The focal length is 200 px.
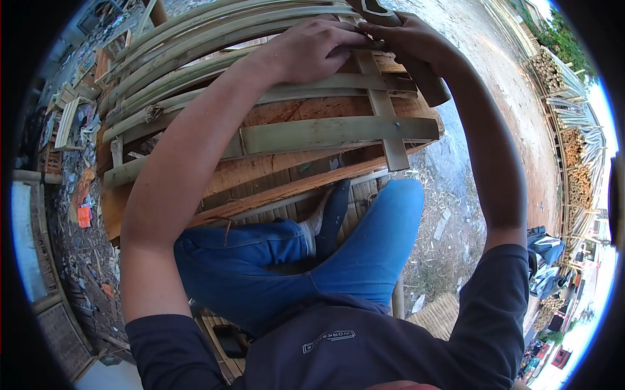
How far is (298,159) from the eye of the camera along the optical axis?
0.232 meters

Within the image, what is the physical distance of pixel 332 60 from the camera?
18.9 centimetres

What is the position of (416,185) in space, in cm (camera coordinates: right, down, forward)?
(29.8, -4.8, 55.3)

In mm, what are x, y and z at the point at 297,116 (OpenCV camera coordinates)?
(-26, -106, 233)

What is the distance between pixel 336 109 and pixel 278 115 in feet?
0.247

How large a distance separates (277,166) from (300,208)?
365mm

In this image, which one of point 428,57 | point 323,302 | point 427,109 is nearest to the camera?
point 428,57

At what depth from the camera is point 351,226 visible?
0.604 m

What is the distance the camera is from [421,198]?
1.805ft

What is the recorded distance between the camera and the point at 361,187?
1.997 feet

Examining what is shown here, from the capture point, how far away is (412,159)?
4.358 ft

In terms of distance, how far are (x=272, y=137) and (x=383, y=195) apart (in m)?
0.418

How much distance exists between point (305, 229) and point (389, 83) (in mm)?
414

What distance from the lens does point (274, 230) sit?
52.3 cm

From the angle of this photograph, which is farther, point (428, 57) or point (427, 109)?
point (427, 109)

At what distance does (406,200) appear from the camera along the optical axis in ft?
1.709

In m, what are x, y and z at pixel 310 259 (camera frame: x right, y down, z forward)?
(-0.020, 0.159, 0.535)

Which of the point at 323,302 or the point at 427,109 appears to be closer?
the point at 427,109

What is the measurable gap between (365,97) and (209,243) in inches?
17.56

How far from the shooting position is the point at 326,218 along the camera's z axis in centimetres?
52.5

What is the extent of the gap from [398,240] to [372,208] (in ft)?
0.387

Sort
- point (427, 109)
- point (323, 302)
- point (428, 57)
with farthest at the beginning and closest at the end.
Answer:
1. point (323, 302)
2. point (427, 109)
3. point (428, 57)
